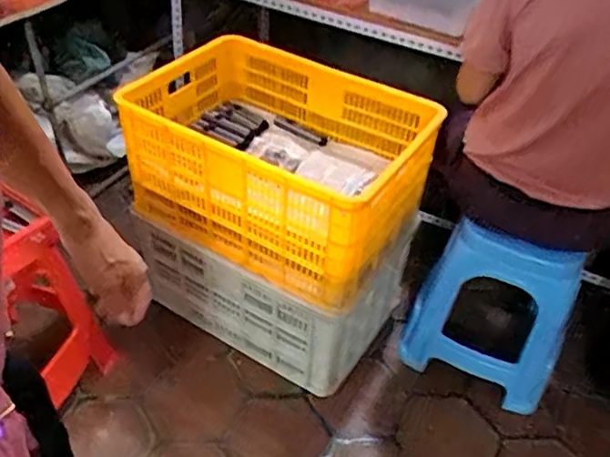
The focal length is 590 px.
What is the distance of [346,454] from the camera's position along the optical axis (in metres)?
1.322

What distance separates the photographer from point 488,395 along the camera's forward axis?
1.391m

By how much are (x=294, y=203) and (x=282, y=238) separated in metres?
0.111

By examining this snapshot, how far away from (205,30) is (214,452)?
1764mm

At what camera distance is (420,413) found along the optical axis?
4.531 ft

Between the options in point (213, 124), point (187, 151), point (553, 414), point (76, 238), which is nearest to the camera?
point (76, 238)

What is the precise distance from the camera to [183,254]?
1.424 m

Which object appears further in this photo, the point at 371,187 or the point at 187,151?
the point at 371,187

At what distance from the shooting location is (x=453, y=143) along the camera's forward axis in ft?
4.507

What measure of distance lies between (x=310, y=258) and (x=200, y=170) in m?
0.298

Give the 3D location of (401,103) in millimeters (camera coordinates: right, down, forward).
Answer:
(217, -280, 1316)

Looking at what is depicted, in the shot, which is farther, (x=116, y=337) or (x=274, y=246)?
(x=116, y=337)

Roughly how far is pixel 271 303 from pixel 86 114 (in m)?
0.947

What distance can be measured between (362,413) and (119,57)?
132.4 cm

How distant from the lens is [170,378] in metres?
1.441

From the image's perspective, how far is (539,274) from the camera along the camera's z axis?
1.168 metres

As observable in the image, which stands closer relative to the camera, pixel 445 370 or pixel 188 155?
pixel 188 155

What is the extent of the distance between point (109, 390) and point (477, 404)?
0.869 meters

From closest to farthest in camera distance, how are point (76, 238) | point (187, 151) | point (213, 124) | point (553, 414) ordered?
point (76, 238) → point (187, 151) → point (553, 414) → point (213, 124)

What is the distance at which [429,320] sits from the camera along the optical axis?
4.858ft

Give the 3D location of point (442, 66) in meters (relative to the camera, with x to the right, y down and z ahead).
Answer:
(0.363, -0.429, 1.563)

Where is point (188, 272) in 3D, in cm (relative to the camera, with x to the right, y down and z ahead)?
(-28.6, 10.9, 145.2)

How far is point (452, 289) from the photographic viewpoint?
1.382 meters
